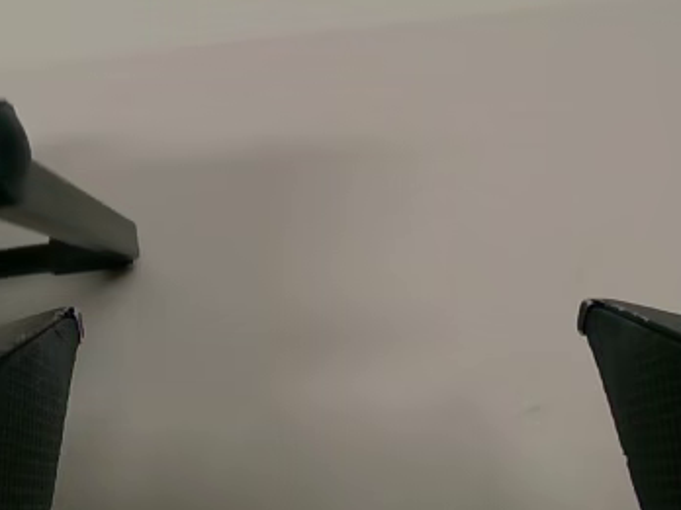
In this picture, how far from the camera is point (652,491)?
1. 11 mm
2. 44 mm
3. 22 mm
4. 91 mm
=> 4.
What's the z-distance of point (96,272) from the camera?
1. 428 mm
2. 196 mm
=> 2.
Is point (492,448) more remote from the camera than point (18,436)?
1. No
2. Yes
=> 2.
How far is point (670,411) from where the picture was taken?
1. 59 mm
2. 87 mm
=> 2.
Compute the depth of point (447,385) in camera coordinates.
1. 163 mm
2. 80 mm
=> 1.
